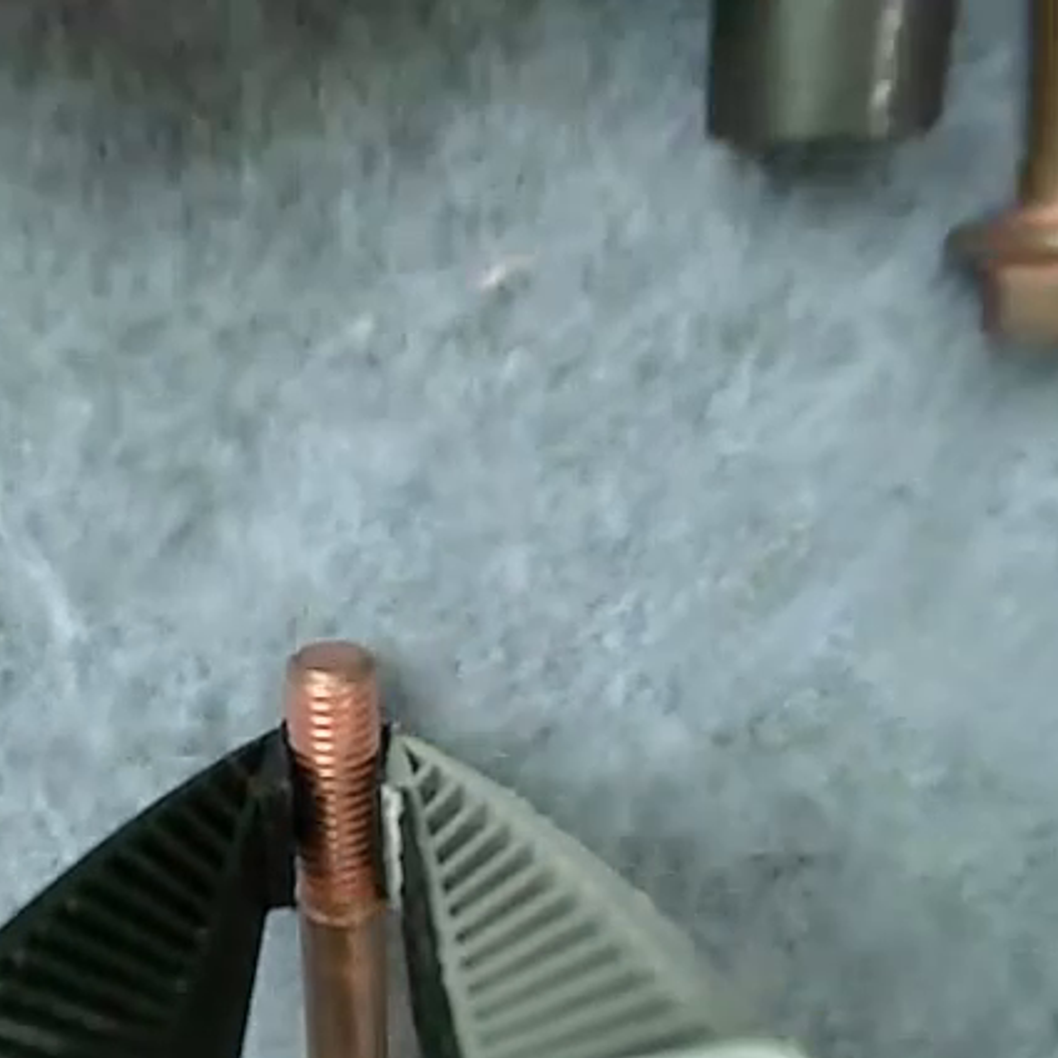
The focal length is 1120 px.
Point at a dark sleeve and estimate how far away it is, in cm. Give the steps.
Location: (830, 60)
Edge pixels: (708, 75), (947, 75)
Apparent span = 947 - 708 = 239 px
Actual span ~ 1.8 cm
Distance = focal length * actual span / apparent span = 1120 * 1.8 / 239 = 8.4 cm
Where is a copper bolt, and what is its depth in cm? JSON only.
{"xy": [339, 850], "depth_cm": 12.0}
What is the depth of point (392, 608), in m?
0.122
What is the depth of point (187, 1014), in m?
0.089
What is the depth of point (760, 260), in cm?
10.5
